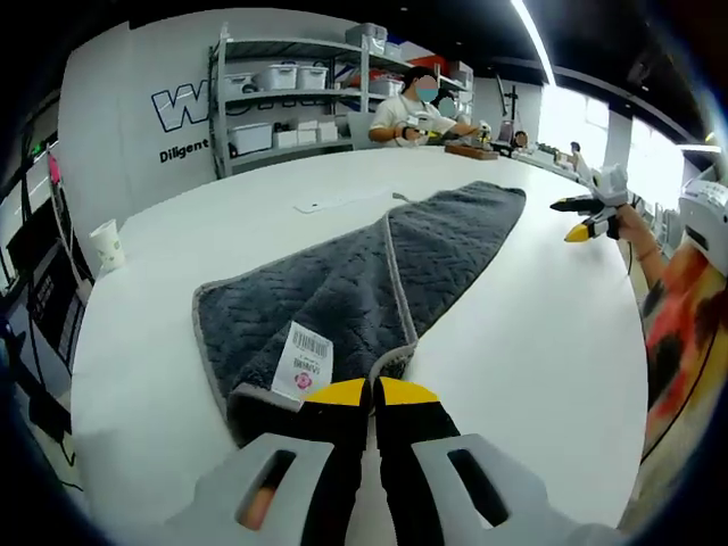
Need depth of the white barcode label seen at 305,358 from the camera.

Somewhere near 14.5 centimetres.

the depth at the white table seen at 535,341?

Estimated at 17.5 centimetres.

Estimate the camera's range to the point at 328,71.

About 219.8 centimetres.

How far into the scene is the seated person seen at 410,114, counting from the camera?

The seated person seen at 410,114 sits about 144.0 centimetres away.

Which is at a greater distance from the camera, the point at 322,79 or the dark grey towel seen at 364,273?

My answer is the point at 322,79.

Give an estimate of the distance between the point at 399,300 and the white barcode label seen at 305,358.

I'd say 10.1 centimetres.

